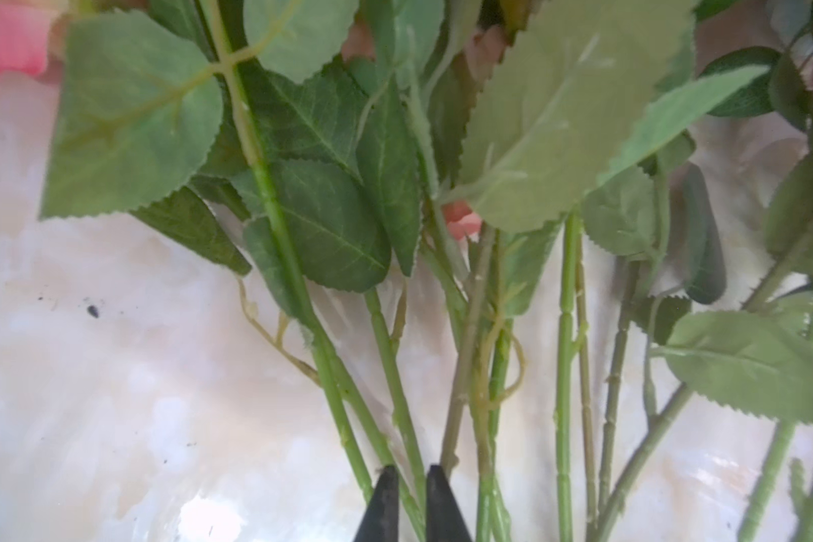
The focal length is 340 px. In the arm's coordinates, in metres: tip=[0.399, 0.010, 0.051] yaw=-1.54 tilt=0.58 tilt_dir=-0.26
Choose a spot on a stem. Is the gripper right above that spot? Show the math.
Stem: pixel (394, 376)
Where the gripper would land: (394, 437)
Offset right in the image ~ -0.001 m
Offset up in the image ~ 0.022 m
Image right, in the arm's axes = (cos(yaw), sin(yaw)) = (cos(-1.54), sin(-1.54)) = (0.031, -1.000)
Image up, in the arm's axes = (-sin(yaw), cos(yaw)) = (1.000, 0.031)
Move = offset right * image right + offset up * image up = -0.001 * (0.031, -1.000) + 0.022 * (1.000, 0.031) = (0.022, 0.002) m
New position = tip + move = (0.399, 0.010) + (0.022, 0.002) = (0.421, 0.012) m
Length of the move = sqrt(0.022**2 + 0.002**2) = 0.022 m
Lined up (within 0.02 m)? 0.022 >= 0.02, so no
